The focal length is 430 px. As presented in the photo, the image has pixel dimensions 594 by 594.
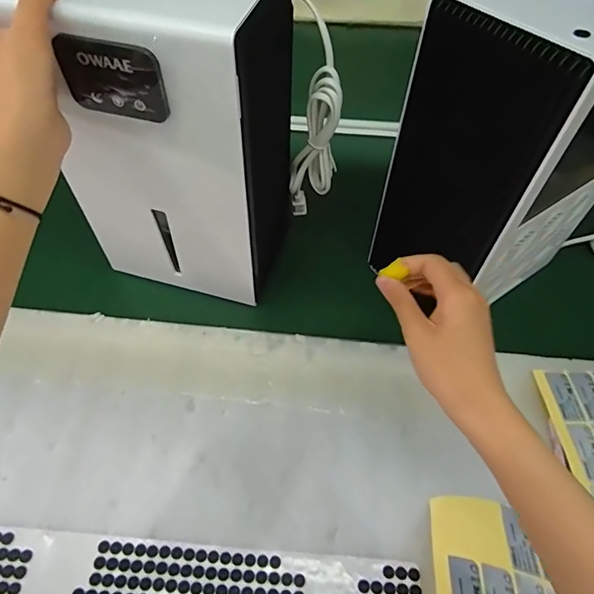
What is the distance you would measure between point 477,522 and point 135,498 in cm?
31.2

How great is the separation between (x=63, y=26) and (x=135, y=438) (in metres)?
0.37

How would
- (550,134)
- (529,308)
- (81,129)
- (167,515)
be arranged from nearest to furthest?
(550,134) → (81,129) → (167,515) → (529,308)

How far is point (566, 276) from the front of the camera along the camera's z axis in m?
0.59

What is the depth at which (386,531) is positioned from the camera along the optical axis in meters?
0.42

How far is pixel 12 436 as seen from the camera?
0.45 metres

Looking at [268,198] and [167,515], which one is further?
[268,198]

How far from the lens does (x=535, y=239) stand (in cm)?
45.3

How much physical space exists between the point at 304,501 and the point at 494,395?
0.22 metres

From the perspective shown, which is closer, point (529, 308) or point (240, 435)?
point (240, 435)

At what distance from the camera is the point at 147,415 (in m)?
0.47

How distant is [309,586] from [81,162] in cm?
43.9

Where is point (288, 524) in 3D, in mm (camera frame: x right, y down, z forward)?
(-9, 207, 419)

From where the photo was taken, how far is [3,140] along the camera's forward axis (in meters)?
0.27

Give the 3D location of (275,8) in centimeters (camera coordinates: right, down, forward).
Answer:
(-1.7, -22.4, 31.6)

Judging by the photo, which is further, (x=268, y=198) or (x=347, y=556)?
(x=268, y=198)

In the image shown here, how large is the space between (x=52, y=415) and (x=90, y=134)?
0.29 m

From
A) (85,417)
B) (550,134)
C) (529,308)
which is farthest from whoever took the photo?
(529,308)

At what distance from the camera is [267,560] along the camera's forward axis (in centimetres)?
40.4

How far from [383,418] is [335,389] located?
0.06 metres

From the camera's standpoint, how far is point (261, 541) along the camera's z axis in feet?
1.35

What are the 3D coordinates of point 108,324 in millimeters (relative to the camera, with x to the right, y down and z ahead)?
(-226, 31, 515)

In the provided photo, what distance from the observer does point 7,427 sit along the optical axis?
1.493 ft
